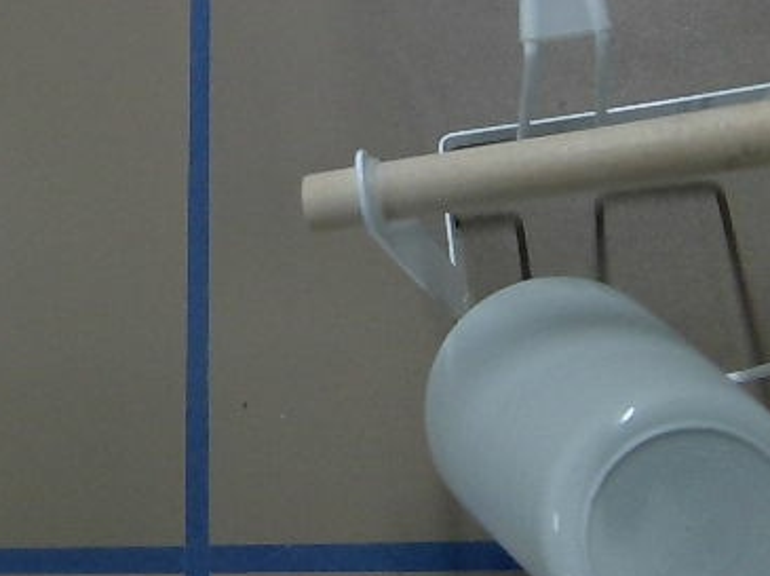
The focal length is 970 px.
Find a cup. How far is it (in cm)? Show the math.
Pixel: (633, 480)
Edge pixels: (524, 569), (716, 369)
Apparent span = sqrt((716 - 524)^2 + (569 - 369)^2) = 277 px
Real span: about 5.8 cm
Depth = focal length * real span / apparent span = 970 * 5.8 / 277 = 20.3 cm
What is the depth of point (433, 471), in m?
0.36
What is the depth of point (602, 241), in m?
0.36
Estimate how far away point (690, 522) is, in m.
0.19
